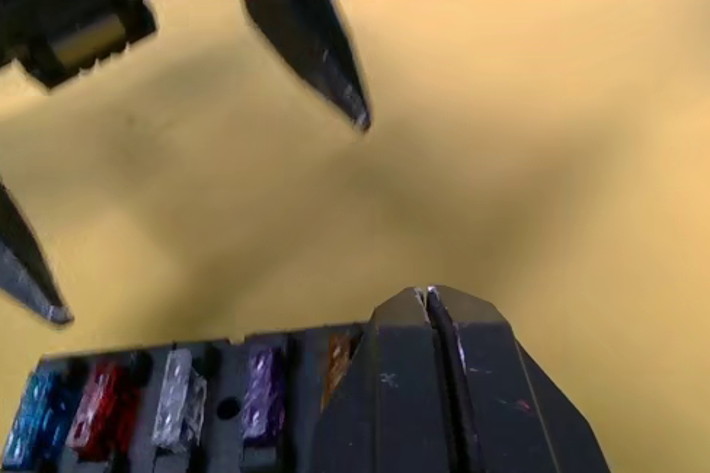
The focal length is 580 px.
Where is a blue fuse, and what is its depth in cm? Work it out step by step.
Position in the image: (37, 434)
Opposite edges: (26, 468), (58, 374)
Size in pixels = sqrt((58 - 26)**2 + (468 - 374)**2) = 99 px
Actual size ~ 2.0 cm
Distance = focal length * actual size / size in pixels = 580 * 2.0 / 99 = 11.7 cm
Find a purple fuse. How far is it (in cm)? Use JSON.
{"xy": [264, 403], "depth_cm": 11.2}
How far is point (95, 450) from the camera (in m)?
0.11
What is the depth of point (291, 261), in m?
0.16
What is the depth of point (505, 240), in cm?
15.8
